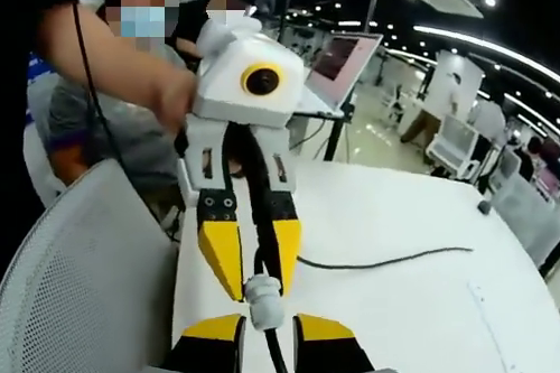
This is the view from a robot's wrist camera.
the gland width (real) - 0.02 m
the gland distance from lens - 0.12 m
